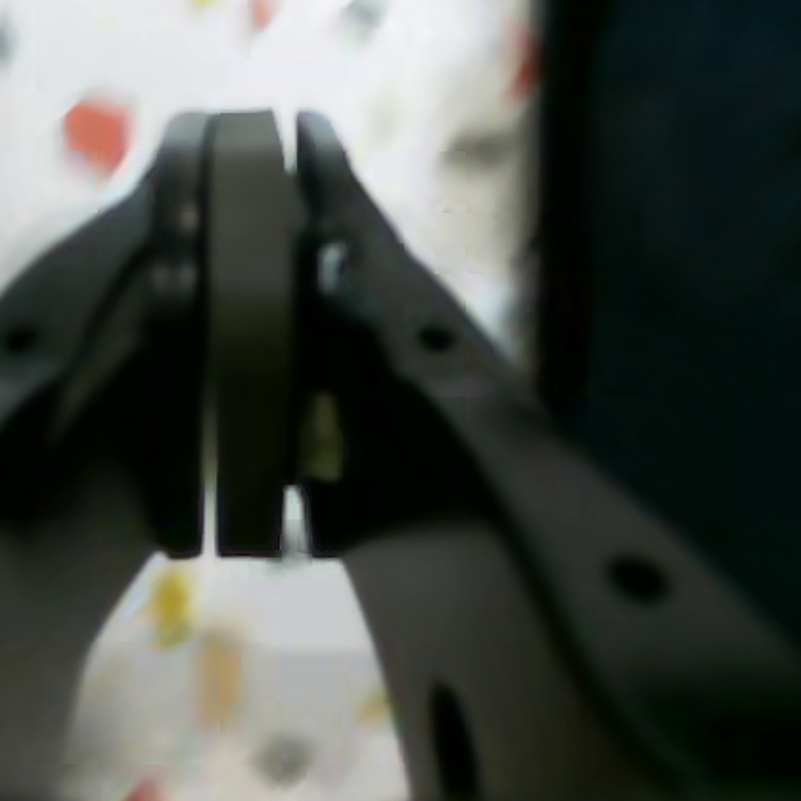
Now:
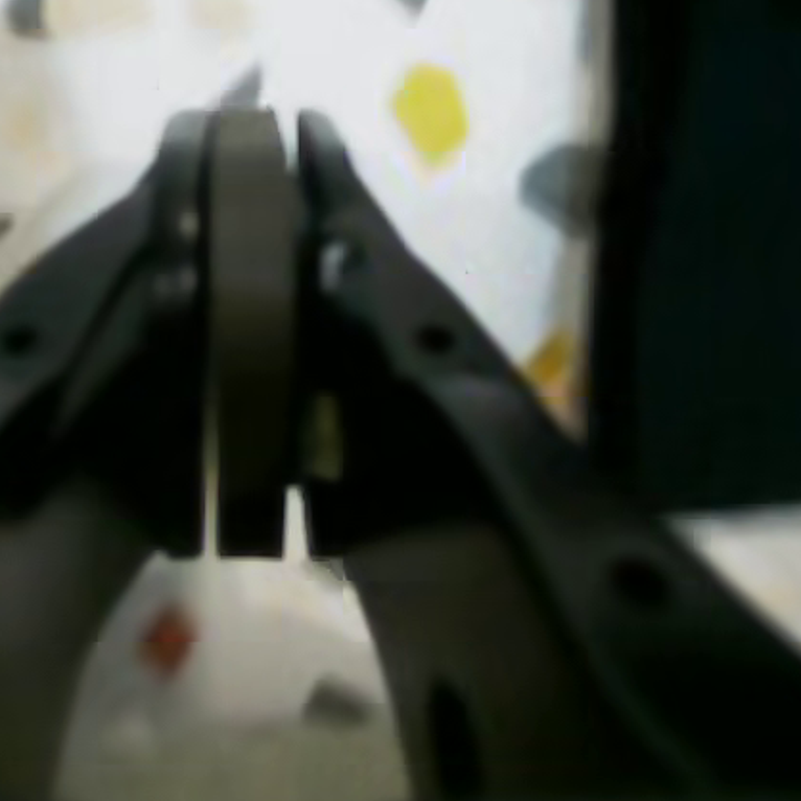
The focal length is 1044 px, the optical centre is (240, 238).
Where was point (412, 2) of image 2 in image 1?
hidden
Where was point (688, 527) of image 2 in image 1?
hidden
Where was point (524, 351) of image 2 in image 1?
hidden
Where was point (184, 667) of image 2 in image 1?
out of view
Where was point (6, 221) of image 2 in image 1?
hidden
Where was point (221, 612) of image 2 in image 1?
out of view
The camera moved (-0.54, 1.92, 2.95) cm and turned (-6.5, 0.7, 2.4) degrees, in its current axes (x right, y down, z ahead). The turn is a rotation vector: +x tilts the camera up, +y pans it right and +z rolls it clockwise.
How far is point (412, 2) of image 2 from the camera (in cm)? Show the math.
Same point in image 1: hidden, so can't triangulate
Depth by eye ≈ 14.0 cm
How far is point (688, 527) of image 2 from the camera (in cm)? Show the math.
Same point in image 1: hidden, so can't triangulate
Depth by eye ≈ 15.6 cm
